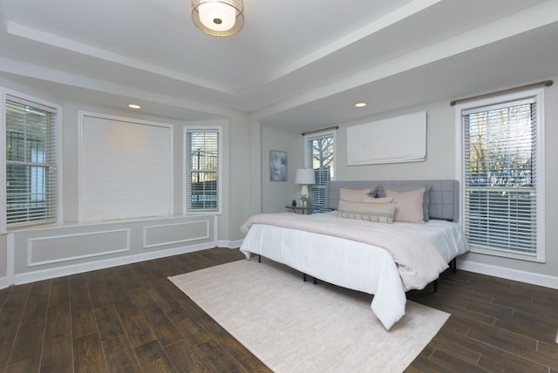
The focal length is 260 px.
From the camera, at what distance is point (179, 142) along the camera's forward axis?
464 centimetres

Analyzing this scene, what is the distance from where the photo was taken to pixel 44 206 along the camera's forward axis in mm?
3379

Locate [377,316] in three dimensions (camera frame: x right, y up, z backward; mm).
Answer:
(773, -1018, -1992)

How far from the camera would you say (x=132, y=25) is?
2.35 metres

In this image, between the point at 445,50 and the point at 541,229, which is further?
the point at 541,229

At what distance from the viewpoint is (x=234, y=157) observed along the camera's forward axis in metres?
4.75

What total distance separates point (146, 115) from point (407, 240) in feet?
14.0

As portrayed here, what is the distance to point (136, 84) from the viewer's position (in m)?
3.45

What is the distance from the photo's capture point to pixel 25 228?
3061mm

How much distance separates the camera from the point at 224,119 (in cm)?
472

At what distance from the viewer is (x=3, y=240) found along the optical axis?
9.36ft

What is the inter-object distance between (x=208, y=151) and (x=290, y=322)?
3.51 m

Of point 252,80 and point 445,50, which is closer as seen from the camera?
point 445,50

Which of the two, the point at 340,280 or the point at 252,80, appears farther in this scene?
the point at 252,80

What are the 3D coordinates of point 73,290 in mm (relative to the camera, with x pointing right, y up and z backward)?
(-2230, -1132, -2771)

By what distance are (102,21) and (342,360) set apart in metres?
3.33

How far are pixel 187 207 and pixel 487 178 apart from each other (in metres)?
4.58

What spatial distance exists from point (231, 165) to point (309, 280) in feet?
8.47

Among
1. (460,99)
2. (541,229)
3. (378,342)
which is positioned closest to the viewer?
(378,342)

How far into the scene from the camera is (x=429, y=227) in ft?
9.62

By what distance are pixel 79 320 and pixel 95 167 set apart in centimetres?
240

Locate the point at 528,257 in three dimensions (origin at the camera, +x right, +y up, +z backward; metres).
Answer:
(2.82, -0.80, -2.88)

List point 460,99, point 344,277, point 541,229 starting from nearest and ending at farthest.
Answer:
1. point 344,277
2. point 541,229
3. point 460,99
